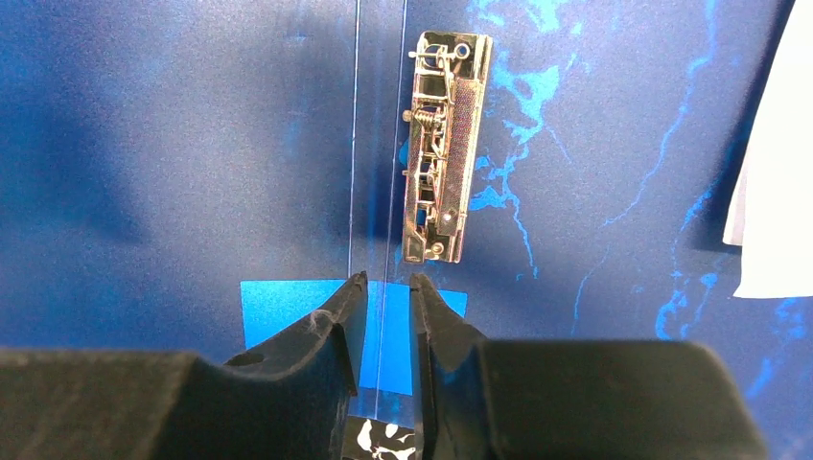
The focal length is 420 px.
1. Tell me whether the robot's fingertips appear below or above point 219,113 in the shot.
below
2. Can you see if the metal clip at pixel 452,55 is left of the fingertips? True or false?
false
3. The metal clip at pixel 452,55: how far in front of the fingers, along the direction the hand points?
0.076 metres
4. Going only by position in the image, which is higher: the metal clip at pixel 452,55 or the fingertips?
the metal clip at pixel 452,55
